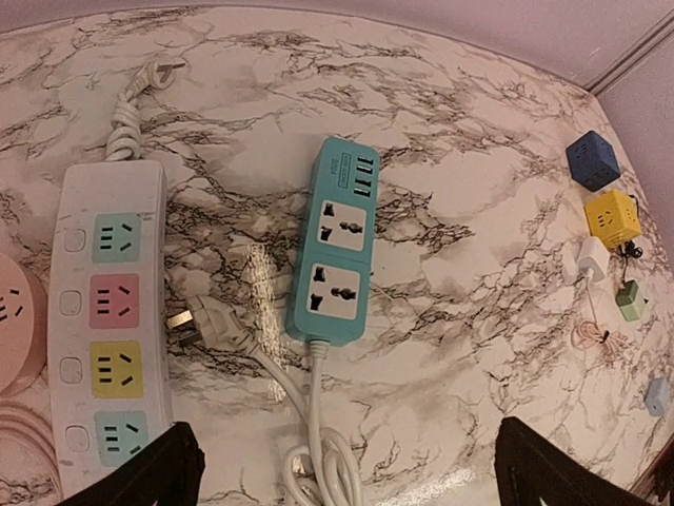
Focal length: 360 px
If the robot picked up the teal power strip @ (x=332, y=248), it would carry it to the plug @ (x=205, y=322) by moving it to the left in the frame.
Horizontal side of the fingertips where the white power strip @ (x=111, y=317) appears: left
